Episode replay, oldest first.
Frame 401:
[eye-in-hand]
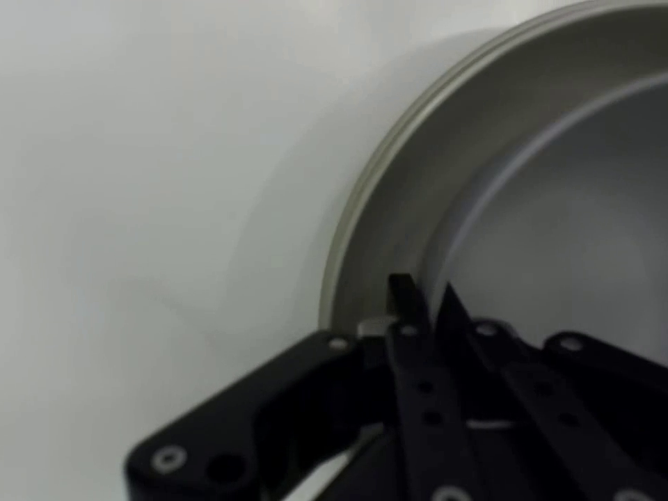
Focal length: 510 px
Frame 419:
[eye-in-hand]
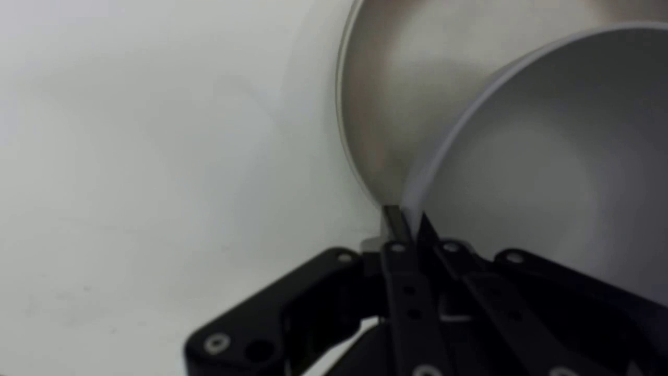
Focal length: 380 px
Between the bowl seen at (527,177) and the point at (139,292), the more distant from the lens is the point at (139,292).
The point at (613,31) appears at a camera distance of 6 inches.
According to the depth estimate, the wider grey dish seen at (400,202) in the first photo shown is 7 inches from the camera.
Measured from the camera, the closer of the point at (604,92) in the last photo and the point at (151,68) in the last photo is the point at (604,92) in the last photo.
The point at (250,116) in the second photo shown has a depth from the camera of 11 inches.
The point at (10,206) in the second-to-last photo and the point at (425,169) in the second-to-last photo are 6 inches apart.
